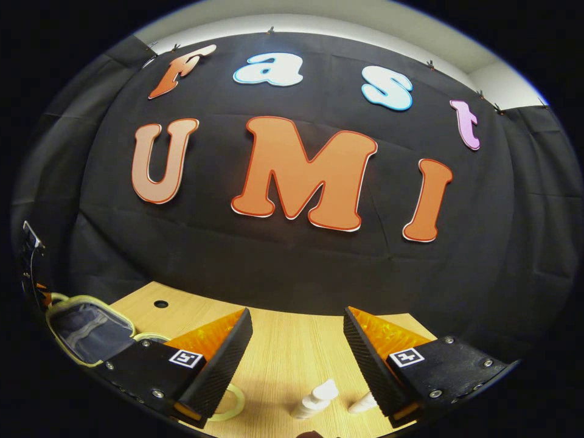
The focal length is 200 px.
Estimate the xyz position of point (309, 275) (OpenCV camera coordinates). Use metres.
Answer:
(0.053, 0.190, 0.561)

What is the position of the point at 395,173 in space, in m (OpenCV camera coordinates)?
(0.295, -0.151, 0.493)

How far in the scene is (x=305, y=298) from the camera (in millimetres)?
591

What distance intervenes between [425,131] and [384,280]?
0.58 m

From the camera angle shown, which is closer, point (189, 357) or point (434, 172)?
point (189, 357)

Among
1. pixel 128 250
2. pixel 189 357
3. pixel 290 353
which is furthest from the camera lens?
pixel 128 250

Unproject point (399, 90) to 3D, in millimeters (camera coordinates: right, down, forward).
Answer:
(351, -486, 442)

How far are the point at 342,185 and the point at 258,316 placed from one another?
20.86 inches

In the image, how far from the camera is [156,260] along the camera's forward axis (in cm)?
55.4

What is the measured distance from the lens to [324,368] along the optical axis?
1.172ft

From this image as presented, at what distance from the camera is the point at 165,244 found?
0.54m

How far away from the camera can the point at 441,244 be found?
53.7 cm

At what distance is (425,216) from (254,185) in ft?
1.72

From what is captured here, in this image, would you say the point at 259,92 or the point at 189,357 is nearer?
the point at 189,357

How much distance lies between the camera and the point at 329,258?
0.55 meters

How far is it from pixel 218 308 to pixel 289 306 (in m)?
0.25

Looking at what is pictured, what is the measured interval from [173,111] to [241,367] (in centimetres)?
85.6

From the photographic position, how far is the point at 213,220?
52.1 centimetres

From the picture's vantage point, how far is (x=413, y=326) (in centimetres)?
54.4

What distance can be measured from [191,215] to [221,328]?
0.49 meters

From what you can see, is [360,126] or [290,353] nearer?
[290,353]

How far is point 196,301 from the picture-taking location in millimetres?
575

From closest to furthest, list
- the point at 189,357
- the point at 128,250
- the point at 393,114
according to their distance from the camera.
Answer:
the point at 189,357, the point at 393,114, the point at 128,250
